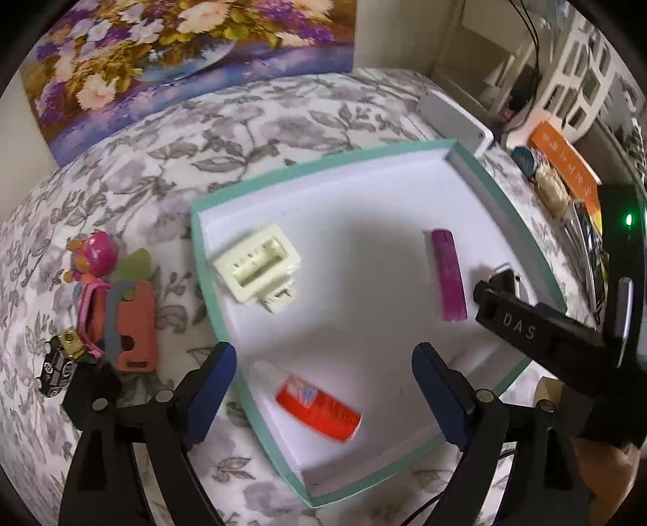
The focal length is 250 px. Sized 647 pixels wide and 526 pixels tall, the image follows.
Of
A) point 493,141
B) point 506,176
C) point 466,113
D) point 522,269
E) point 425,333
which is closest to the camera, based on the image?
point 425,333

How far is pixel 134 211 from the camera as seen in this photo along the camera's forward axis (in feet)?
0.649

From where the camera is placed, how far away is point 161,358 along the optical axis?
15.4 cm

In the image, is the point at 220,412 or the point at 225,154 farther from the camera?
the point at 225,154

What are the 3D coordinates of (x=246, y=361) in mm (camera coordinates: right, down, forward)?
(-52, 58, 158)

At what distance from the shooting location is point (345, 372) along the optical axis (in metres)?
0.161

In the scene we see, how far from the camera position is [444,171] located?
0.242m

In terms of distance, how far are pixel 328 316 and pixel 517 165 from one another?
39.9cm

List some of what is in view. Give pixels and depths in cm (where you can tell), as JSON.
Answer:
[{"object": "grey-flowered cloth", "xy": [263, 121], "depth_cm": 25.3}, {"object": "red stain-remover tube", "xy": [320, 409], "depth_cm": 12.8}, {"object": "flower painting", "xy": [170, 53]}, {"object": "cream clip", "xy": [259, 267], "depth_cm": 16.5}, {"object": "tray", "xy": [364, 270], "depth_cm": 18.9}]

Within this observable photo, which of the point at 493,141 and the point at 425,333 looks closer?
the point at 425,333

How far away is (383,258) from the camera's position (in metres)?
0.194

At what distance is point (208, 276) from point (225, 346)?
0.238 feet

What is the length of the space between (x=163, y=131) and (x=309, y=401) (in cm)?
36.7

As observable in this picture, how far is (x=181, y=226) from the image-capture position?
0.638 ft

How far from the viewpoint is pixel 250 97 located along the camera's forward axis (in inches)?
10.95

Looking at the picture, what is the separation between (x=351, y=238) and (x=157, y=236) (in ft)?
0.575

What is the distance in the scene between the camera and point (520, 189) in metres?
0.259

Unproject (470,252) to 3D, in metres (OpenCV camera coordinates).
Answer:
(0.140, -0.024, 0.204)
